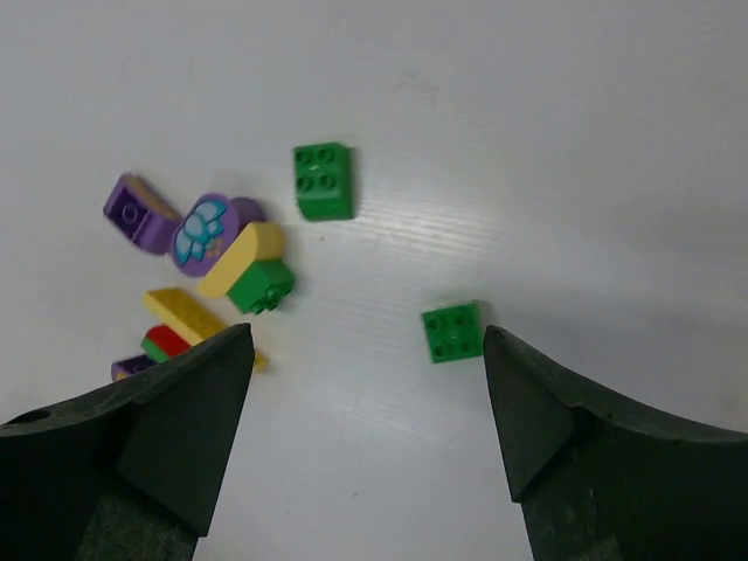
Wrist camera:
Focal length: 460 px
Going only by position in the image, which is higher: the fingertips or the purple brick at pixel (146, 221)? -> the purple brick at pixel (146, 221)
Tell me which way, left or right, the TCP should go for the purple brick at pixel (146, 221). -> left
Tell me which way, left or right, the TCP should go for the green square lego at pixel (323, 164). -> left
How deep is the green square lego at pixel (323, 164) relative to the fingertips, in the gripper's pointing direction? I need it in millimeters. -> 156
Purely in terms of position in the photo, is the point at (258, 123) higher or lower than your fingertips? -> higher
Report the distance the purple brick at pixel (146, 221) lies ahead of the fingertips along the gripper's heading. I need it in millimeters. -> 160
